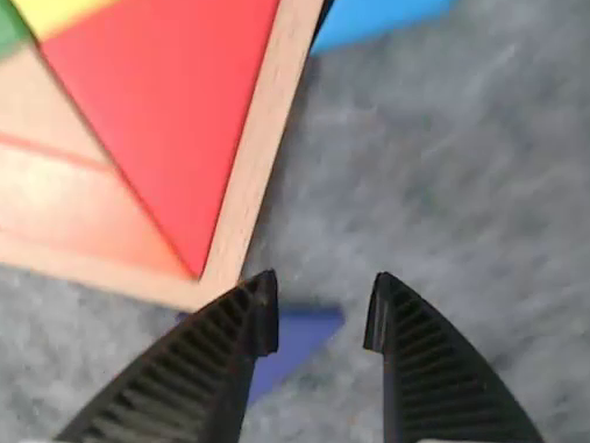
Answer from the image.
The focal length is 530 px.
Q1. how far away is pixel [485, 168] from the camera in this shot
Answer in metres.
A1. 0.141 metres, roughly.

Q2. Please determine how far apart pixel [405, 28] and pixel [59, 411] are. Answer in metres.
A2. My estimate is 0.155 metres.

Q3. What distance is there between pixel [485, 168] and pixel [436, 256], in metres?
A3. Approximately 0.029 metres.

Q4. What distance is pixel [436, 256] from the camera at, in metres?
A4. Pixel [436, 256] sits about 0.151 metres away.

